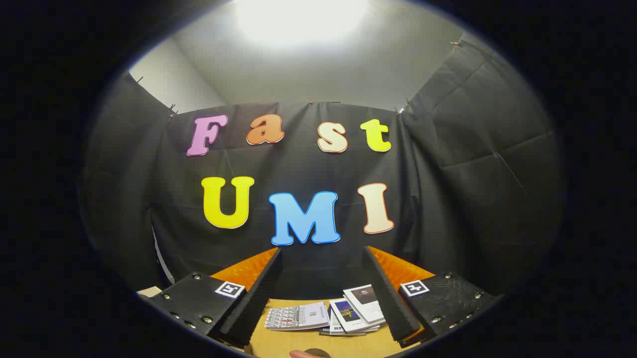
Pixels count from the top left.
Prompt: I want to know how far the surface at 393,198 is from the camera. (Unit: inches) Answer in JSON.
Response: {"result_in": 36.7}

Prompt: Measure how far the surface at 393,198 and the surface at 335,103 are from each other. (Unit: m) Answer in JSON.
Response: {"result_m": 0.921}

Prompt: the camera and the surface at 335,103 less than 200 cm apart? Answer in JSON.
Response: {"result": true}

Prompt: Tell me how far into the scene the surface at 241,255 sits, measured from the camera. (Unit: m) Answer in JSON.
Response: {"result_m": 0.719}

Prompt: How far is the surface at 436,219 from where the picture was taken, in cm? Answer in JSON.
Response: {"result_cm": 71.4}

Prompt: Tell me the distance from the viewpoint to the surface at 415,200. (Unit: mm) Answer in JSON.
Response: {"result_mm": 907}

